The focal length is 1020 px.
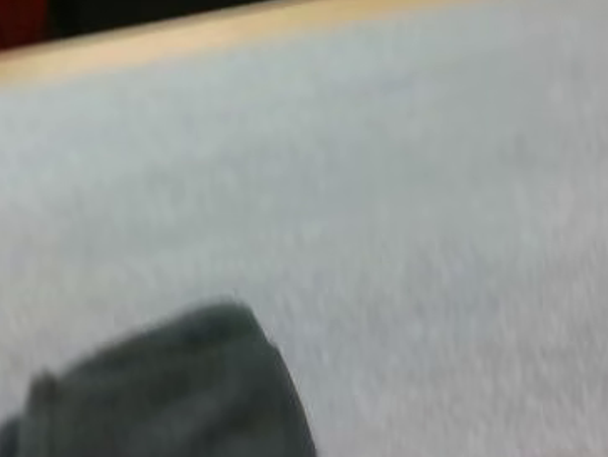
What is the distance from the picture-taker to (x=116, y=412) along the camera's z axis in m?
0.496

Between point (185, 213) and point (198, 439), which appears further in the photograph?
point (185, 213)

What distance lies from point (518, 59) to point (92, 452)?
0.376 meters

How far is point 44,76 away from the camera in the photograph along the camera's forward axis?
30.76 inches

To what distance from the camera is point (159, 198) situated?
25.03 inches

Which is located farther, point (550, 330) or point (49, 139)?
point (49, 139)

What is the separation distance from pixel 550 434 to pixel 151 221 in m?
0.279

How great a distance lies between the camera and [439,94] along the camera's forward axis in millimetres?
661

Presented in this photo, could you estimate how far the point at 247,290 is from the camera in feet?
1.830

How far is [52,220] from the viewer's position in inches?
25.19

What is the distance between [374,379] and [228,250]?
0.135 meters

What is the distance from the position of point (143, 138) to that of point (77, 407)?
0.778 ft

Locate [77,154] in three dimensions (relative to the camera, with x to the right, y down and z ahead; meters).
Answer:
(-0.151, -0.049, 0.690)

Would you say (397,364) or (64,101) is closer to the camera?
(397,364)

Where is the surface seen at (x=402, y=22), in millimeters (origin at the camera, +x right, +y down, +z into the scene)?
(72, -150, 737)

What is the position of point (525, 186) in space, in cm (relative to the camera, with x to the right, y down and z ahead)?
(12.6, -2.4, 57.7)

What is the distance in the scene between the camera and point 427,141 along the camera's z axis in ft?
2.054

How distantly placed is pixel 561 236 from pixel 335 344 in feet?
0.447

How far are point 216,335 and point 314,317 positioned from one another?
2.01 inches

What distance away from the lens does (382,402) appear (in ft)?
1.580

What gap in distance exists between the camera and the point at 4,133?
728 millimetres
